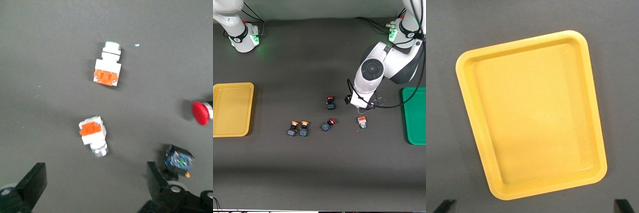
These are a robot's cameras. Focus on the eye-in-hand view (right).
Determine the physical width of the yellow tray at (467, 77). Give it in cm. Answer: 26.7cm.
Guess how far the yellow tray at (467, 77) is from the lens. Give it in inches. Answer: 21.0in.
